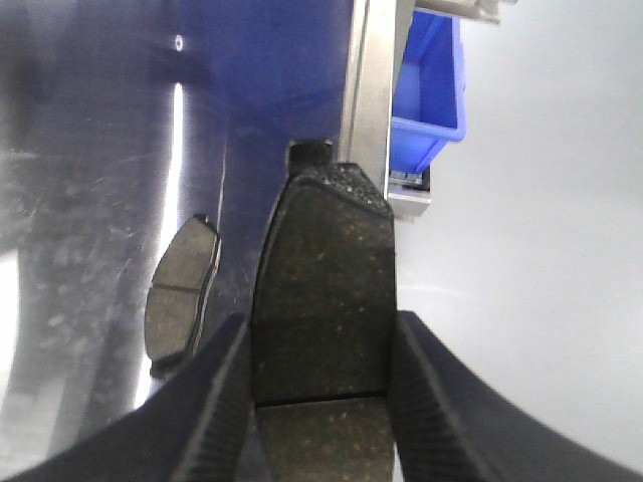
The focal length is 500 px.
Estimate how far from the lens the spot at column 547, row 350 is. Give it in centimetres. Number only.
117.8
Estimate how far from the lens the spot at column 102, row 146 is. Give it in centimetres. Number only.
38.7
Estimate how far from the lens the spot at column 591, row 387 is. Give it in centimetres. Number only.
114.6
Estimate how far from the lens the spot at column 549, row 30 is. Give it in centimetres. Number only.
158.5
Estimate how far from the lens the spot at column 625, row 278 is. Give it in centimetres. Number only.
124.9
